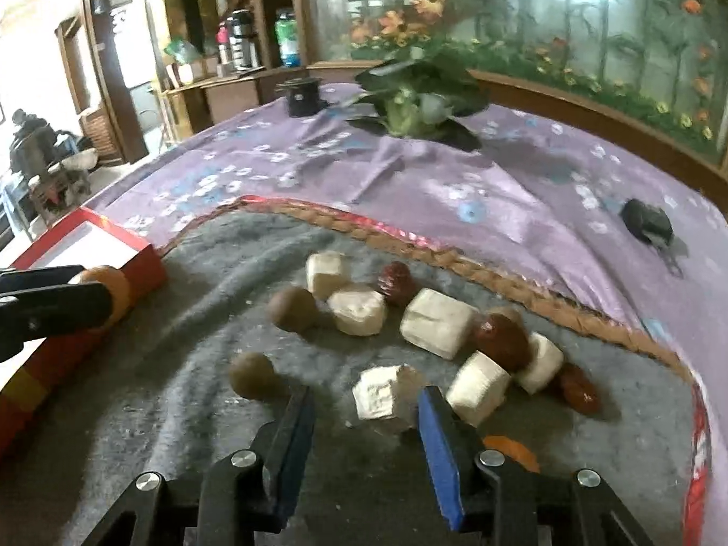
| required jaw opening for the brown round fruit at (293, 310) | 0.9 inches |
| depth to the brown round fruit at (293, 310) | 6.2 inches |
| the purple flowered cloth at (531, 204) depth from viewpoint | 8.7 inches |
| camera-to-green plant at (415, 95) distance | 11.7 inches |
